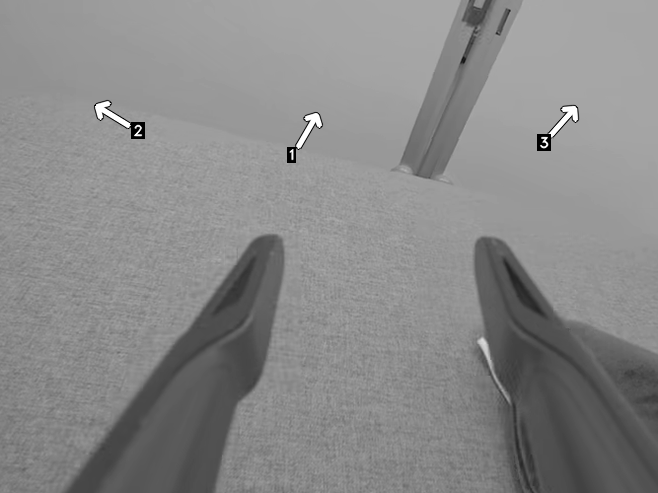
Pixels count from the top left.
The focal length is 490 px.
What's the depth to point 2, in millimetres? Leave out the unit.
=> 394
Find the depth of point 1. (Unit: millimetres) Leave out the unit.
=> 700
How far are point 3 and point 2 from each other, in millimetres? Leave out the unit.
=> 636
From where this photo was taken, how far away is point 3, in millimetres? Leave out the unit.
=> 685
